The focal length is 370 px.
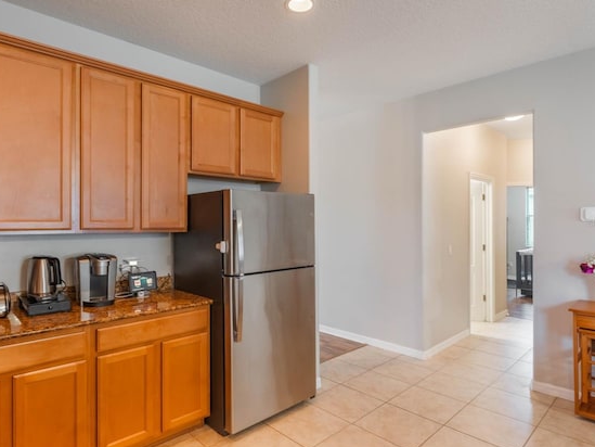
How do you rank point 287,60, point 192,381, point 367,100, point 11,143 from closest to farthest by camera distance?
point 11,143 < point 192,381 < point 287,60 < point 367,100

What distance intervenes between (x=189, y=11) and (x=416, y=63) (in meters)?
1.85

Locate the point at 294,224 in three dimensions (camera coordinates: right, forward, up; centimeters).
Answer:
(-3, 272, 0)

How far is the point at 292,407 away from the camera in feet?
9.17

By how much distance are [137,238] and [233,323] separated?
103cm

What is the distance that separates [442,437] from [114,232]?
2566mm

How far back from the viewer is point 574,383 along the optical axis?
2685 mm

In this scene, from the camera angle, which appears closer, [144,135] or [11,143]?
[11,143]

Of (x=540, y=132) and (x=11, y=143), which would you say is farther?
(x=540, y=132)

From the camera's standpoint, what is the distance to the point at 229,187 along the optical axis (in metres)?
3.24

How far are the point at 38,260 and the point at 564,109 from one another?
3909 mm

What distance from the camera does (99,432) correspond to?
196cm

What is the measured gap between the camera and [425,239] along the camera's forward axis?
3.89 meters

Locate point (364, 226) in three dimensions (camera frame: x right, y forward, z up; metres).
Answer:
(0.78, 4.34, -0.03)

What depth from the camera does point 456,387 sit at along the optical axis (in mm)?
3185

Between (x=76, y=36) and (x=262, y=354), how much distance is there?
2.50 meters

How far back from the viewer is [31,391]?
1.75 meters

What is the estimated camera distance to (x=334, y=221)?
4.66 metres

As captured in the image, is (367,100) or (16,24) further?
(367,100)

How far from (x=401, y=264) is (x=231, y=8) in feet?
9.68

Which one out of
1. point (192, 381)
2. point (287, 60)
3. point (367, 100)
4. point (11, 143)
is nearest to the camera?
point (11, 143)

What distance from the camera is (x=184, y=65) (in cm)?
298

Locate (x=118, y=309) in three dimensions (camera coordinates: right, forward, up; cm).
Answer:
(-109, 216, -52)
